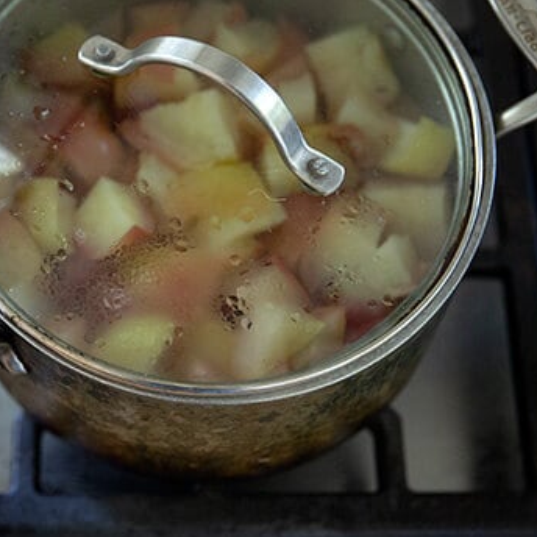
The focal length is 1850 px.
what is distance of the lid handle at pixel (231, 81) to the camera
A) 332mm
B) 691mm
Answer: B
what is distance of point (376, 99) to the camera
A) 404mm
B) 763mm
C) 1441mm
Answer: B
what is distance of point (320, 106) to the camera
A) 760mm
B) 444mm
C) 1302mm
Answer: A
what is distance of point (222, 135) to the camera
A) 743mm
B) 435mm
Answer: A
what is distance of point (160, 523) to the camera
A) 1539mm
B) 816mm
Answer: B
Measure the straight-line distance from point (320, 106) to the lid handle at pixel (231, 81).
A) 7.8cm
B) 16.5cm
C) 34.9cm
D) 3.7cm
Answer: A
